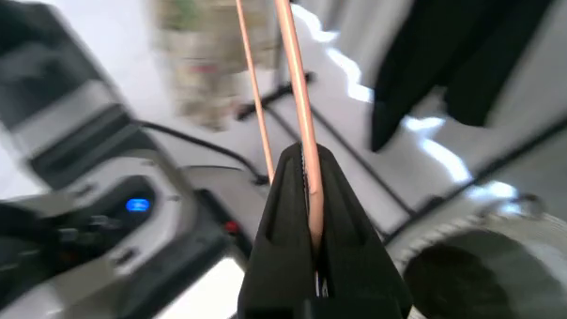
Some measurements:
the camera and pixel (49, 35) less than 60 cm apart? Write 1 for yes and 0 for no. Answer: 1
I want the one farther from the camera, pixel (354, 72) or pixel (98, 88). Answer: pixel (354, 72)
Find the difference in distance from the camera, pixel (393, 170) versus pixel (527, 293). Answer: 35.9 cm
